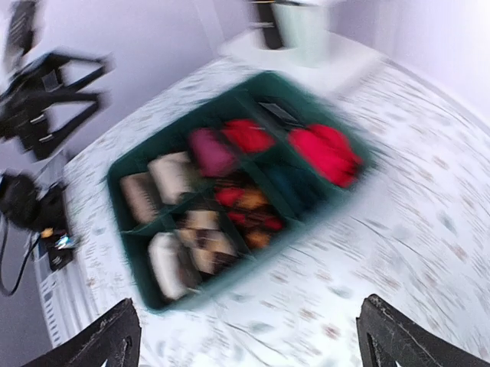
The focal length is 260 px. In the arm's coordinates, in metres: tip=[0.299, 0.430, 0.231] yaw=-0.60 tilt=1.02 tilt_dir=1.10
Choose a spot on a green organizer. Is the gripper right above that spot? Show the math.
Green organizer: pixel (237, 103)
Where the gripper would land: (289, 322)
Offset right in the image ≈ -0.046 m
Offset up in the image ≈ 0.309 m
Image right, in the arm's axes = (cos(yaw), sin(yaw)) = (cos(-0.60), sin(-0.60)) = (0.825, -0.565)
Image up, in the arm's axes = (-sin(yaw), cos(yaw)) = (0.565, 0.825)
Move = offset right × image right + offset up × image up = -0.046 × (0.825, -0.565) + 0.309 × (0.565, 0.825) = (0.137, 0.281) m
New position = tip + move = (0.299, 0.430) + (0.137, 0.281) = (0.436, 0.711) m
Length of the move = √(0.137² + 0.281²) = 0.313 m
Lined up (within 0.02 m)? 0.313 ≥ 0.02, so no
